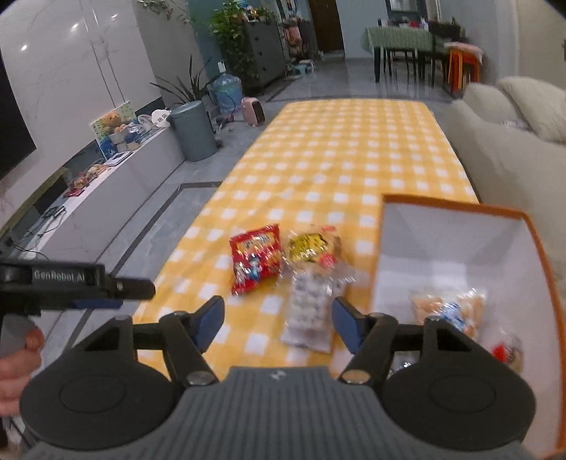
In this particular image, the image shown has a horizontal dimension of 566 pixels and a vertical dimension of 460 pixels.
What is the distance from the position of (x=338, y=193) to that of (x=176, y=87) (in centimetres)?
195.3

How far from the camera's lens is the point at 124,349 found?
6.2 centimetres

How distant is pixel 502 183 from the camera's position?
20.74 inches

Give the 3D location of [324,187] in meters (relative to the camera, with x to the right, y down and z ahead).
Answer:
(0.091, -0.104, 0.530)

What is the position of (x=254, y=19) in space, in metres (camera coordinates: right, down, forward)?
(-0.307, -2.733, 2.467)

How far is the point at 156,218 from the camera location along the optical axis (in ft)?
4.36

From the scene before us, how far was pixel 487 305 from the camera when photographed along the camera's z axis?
10.71 inches

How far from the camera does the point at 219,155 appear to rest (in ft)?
5.66

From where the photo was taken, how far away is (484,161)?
63.8 centimetres

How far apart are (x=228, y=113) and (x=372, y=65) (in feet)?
9.10

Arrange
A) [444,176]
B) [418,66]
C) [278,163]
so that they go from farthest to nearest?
[418,66] → [278,163] → [444,176]

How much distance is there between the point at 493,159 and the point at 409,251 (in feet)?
1.92

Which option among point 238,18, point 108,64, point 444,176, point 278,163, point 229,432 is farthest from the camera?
point 238,18

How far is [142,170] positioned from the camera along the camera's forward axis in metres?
1.44

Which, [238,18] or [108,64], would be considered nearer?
[108,64]

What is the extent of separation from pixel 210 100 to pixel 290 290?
8.558ft

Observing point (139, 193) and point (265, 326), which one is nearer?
point (265, 326)

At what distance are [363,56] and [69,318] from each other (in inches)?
206.95

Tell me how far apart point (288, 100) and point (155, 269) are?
7.149 ft

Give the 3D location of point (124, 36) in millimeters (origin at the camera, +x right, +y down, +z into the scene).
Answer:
(-1116, -1451, 1234)

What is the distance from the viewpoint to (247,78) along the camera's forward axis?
2638mm

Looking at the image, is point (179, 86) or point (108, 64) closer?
point (108, 64)

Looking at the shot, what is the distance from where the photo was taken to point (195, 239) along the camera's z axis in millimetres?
490
